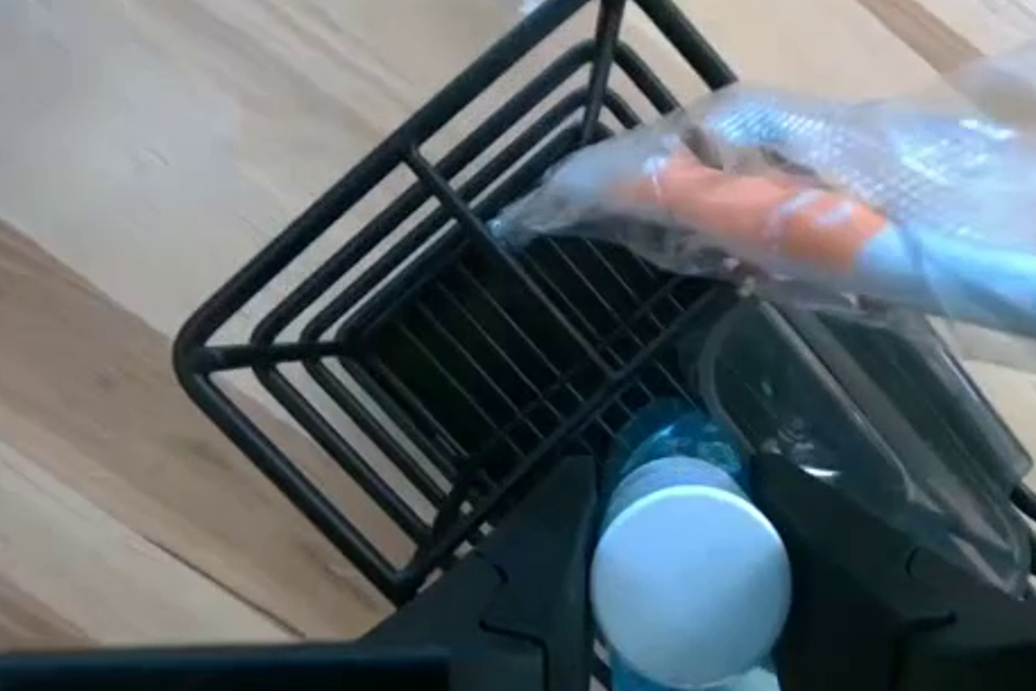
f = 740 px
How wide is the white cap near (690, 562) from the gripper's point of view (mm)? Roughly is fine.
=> 22 millimeters
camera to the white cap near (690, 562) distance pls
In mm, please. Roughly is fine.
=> 80 millimeters
